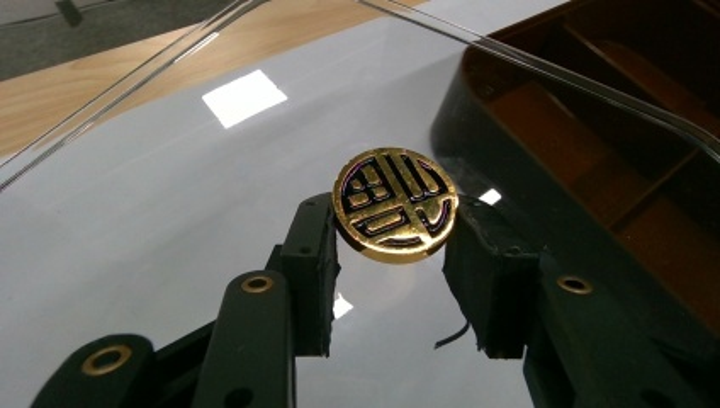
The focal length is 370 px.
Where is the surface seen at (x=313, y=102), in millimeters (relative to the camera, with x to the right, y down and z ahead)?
(-34, -73, 266)

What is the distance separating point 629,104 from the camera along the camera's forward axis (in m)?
0.256

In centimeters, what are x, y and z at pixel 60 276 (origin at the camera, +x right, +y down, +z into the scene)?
(-15.5, 3.7, 18.9)

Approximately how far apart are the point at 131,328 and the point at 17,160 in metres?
0.130

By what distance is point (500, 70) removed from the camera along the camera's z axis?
0.279 meters

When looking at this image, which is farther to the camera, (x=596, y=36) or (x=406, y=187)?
(x=596, y=36)

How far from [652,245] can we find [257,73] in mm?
297

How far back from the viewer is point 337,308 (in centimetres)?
19.9

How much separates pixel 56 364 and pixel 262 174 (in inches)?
5.42

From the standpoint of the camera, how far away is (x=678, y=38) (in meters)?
0.311

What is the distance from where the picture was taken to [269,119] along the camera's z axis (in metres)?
0.253

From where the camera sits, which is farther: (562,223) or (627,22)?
(627,22)

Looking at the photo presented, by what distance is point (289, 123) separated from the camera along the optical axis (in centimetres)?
25.4

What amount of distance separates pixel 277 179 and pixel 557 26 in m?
0.232

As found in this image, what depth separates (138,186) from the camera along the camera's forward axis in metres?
0.218

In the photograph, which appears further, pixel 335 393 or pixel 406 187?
pixel 335 393

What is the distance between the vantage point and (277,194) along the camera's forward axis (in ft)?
0.743
